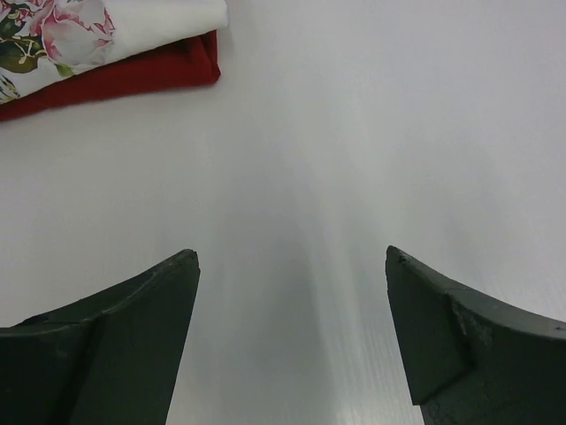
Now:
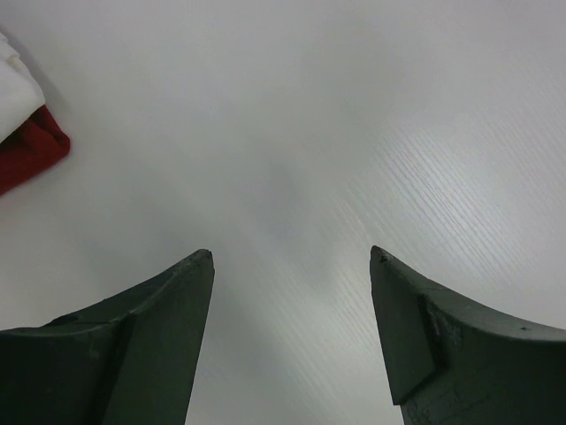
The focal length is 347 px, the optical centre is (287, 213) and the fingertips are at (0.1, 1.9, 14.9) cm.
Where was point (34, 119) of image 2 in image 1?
[204, 39]
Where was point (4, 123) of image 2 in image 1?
[180, 26]
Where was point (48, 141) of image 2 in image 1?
[205, 64]
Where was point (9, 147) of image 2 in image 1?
[174, 52]
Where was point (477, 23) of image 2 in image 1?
out of view
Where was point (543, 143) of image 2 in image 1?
out of view
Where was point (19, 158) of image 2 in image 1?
[177, 64]
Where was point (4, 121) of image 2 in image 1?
[181, 24]
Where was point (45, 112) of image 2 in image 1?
[213, 40]
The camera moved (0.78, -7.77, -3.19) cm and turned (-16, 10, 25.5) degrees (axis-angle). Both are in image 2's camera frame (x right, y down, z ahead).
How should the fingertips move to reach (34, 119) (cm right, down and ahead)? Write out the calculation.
In image 1: (204, 39)
Lens distortion: small
Without the rotation = (204, 39) rotated by (16, -10, -25.5) degrees = (-1, -37)
Shift in y = -37 − 119 = -156 px
Pixels from centre = -37 − 213 = -250 px
Depth = (focal length × move down − pixels from centre × move ahead) ÷ shift = (347 × (-7.77) − (-250) × (-3.19)) ÷ (-156) = (-2696.19 − 797.5) ÷ (-156) = -3493.69 ÷ (-156) = 22.4 cm
Right of the camera ≈ -16.6 cm
Down from the camera ≈ -6.2 cm
Offset = (right, down, depth) − fingertips = (-16.6, -6.2, 22.4) − (0.1, 1.9, 14.9) = (-16.7, -8.1, 7.5) cm
Between the fingers? no
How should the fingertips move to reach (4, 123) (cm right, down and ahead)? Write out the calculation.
In image 1: (180, 26)
Lens distortion: small
Without the rotation = (180, 26) rotated by (16, -10, -25.5) degrees = (-43, -44)
Shift in y = -44 − 123 = -167 px
Pixels from centre = -44 − 213 = -257 px
Depth = (focal length × move down − pixels from centre × move ahead) ÷ shift = (347 × (-7.77) − (-257) × (-3.19)) ÷ (-167) = (-2696.19 − 819.83) ÷ (-167) = -3516.02 ÷ (-167) = 21.1 cm
Right of the camera ≈ -17.5 cm
Down from the camera ≈ -5.5 cm
Offset = (right, down, depth) − fingertips = (-17.5, -5.5, 21.1) − (0.1, 1.9, 14.9) = (-17.6, -7.4, 6.2) cm
Between the fingers? no
